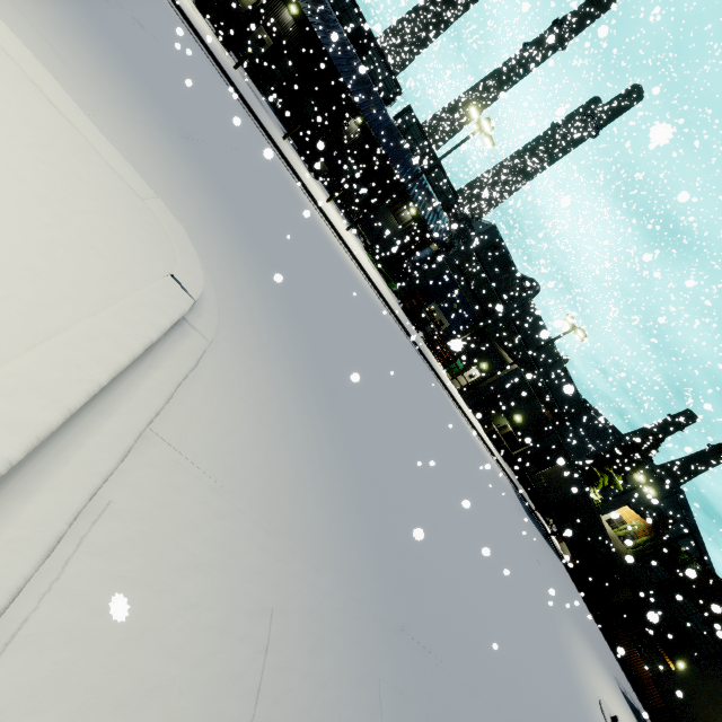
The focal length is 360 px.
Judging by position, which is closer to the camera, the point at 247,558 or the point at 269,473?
the point at 247,558

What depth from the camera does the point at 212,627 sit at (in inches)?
86.4

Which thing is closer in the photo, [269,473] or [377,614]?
[269,473]

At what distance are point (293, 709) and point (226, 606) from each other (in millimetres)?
807

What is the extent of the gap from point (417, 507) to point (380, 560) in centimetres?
235

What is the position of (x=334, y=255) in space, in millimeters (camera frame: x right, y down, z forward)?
(-1094, -4351, 14891)

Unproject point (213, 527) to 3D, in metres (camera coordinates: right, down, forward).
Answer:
(-1.06, 1.20, 2.60)

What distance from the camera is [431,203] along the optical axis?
114 feet

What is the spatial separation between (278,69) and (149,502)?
3969cm

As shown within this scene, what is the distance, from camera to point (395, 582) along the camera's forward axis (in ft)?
14.4

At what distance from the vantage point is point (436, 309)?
113ft

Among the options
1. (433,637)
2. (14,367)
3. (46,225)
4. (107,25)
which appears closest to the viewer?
(14,367)

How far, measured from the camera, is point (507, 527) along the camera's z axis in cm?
1425

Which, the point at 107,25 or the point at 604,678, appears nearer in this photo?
the point at 107,25

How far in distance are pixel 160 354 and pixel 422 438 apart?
815 cm

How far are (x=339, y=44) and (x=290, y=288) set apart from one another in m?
31.8

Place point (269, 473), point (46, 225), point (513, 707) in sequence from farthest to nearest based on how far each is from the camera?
point (513, 707)
point (269, 473)
point (46, 225)

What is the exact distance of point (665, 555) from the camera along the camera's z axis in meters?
31.0

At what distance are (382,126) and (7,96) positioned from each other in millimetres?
33421

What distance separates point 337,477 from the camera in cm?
458

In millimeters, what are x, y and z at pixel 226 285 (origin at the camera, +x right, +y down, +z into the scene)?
(-1834, -1020, 4910)

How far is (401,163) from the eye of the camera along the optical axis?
1238 inches

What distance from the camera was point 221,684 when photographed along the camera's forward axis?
207 centimetres
